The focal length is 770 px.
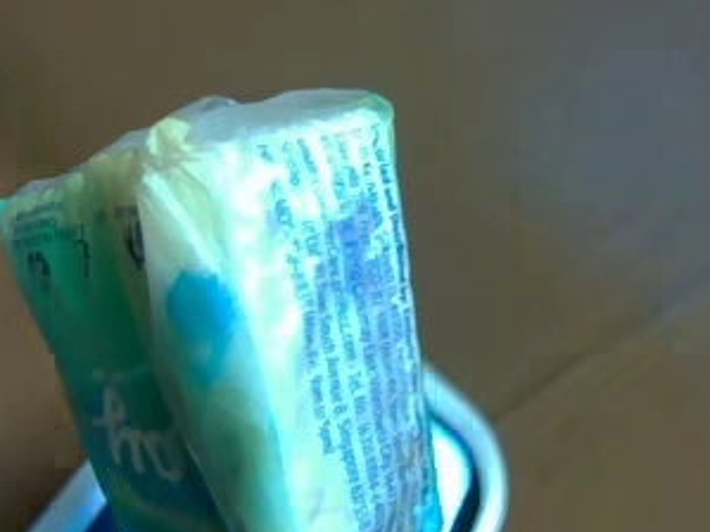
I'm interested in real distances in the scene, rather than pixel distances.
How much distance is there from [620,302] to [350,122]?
0.17m

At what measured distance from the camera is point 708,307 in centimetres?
21.6

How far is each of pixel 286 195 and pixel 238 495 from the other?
28 mm

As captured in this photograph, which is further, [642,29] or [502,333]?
[502,333]

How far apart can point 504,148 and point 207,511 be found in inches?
6.32

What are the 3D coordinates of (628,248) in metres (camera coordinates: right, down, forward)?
(0.077, -0.005, 0.218)

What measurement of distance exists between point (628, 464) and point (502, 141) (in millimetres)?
113

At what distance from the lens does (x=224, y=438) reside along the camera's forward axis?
7.0 cm

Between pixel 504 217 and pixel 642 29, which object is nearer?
pixel 642 29

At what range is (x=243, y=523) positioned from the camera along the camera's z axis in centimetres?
7.2

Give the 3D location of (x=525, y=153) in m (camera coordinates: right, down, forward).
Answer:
(0.048, -0.031, 0.219)

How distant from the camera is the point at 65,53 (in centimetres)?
27.0

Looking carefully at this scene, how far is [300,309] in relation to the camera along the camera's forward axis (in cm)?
7.2

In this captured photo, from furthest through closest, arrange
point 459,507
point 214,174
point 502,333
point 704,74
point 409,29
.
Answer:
1. point 502,333
2. point 409,29
3. point 704,74
4. point 459,507
5. point 214,174

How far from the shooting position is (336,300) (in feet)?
0.25

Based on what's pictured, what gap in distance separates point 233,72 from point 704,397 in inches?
6.87

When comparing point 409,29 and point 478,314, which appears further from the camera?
point 478,314

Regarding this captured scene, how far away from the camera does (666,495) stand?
24.5 centimetres

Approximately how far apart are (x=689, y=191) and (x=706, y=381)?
0.192 ft

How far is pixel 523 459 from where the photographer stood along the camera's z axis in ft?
0.86

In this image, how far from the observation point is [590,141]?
0.21 m

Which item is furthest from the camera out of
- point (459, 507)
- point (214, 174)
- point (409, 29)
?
point (409, 29)

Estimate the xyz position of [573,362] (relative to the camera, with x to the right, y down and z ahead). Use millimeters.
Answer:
(68, 30, 239)
